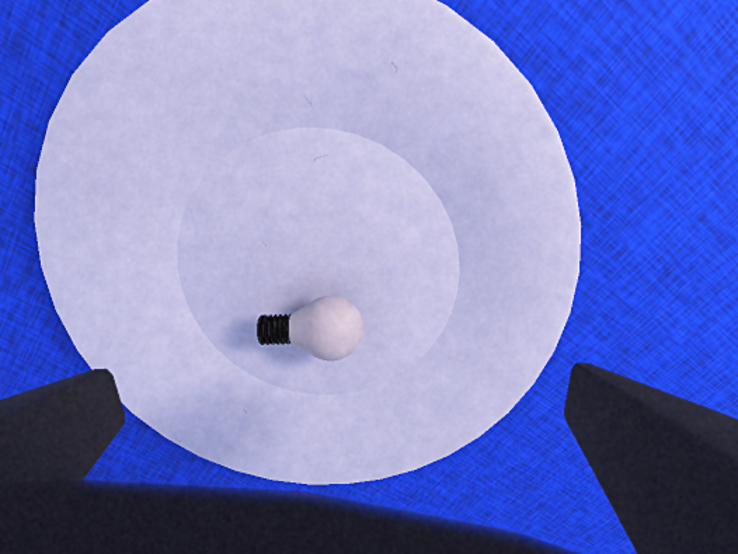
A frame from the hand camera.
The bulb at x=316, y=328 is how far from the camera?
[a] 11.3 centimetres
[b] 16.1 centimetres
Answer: b
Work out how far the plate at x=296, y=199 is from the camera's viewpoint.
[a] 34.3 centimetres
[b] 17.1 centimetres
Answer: b
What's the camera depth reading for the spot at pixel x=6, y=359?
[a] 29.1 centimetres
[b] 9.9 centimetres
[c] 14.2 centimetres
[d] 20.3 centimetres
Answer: d
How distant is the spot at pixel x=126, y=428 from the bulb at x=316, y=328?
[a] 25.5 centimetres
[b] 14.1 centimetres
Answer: b
